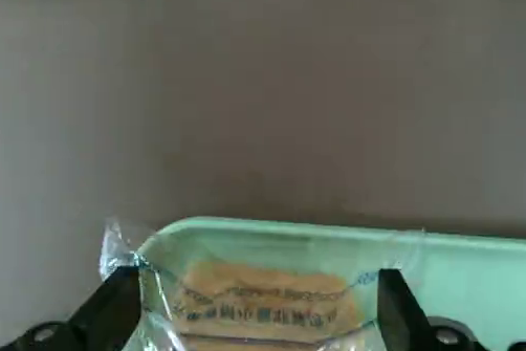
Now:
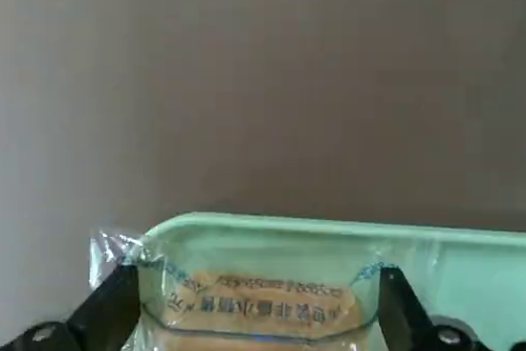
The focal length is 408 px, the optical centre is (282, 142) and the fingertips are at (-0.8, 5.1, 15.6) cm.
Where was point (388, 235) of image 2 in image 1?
[386, 239]
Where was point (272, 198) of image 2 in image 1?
[271, 204]
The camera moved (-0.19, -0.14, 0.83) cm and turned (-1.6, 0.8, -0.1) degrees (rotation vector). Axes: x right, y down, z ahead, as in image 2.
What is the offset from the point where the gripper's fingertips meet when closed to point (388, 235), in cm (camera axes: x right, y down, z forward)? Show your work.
Same point in image 1: (386, 239)
Lens distortion: small, but there's too little parallax to triangulate reliably
Estimated depth ≈ 15.4 cm
Right of the camera = (x - centre x) · depth / focal length = (388 - 282) · 15.4 / 408 = 4.0 cm
Down from the camera = (y - centre y) · depth / focal length = (235 - 142) · 15.4 / 408 = 3.5 cm
From the fingertips = (right, down, depth) - fingertips = (4.0, 3.5, 15.4) - (-0.8, 5.1, 15.6) = (4.8, -1.6, -0.2) cm
Between the fingers? maybe
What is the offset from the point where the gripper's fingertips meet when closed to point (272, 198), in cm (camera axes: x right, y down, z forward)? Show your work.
Same point in image 1: (271, 204)
Lens distortion: small
Corrected for the turn = (271, 204) rotated by (1.6, -0.8, 0.1) degrees = (265, 192)
Parallax in x = 265 - 272 = -7 px, too small to triangulate
Estimated depth ≈ 16.3 cm
Right of the camera = (x - centre x) · depth / focal length = (272 - 282) · 16.3 / 408 = -0.4 cm
Down from the camera = (y - centre y) · depth / focal length = (198 - 142) · 16.3 / 408 = 2.2 cm
From the fingertips = (right, down, depth) - fingertips = (-0.4, 2.2, 16.3) - (-0.8, 5.1, 15.6) = (0.4, -2.9, 0.7) cm
Between the fingers? no
